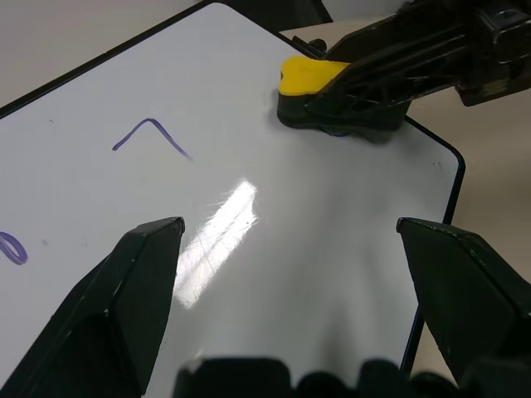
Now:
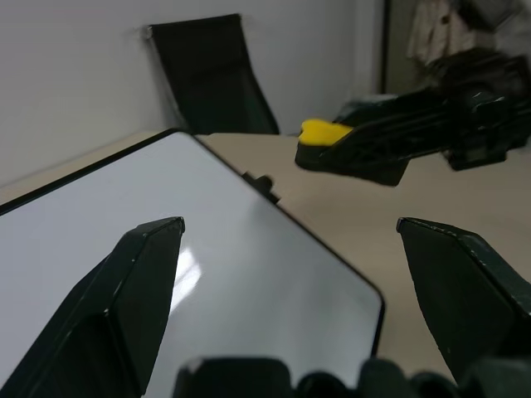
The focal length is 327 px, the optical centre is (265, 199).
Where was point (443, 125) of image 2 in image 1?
moved
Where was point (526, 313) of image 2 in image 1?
on the gripper
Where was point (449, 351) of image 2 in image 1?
on the gripper
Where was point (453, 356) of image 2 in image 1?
on the gripper
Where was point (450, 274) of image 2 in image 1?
on the gripper
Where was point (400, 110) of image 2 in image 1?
moved
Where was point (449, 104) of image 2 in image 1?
moved
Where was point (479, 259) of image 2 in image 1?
on the gripper
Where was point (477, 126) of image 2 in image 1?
moved
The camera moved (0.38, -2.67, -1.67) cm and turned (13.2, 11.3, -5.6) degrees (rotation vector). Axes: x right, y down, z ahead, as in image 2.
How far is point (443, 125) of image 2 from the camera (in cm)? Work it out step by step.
Match in image 1: it moved, so can't triangulate
Depth ≈ 15.8 cm
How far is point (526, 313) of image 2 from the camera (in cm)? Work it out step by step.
Match in image 1: it moves with the camera, so can't triangulate
Depth ≈ 5.7 cm
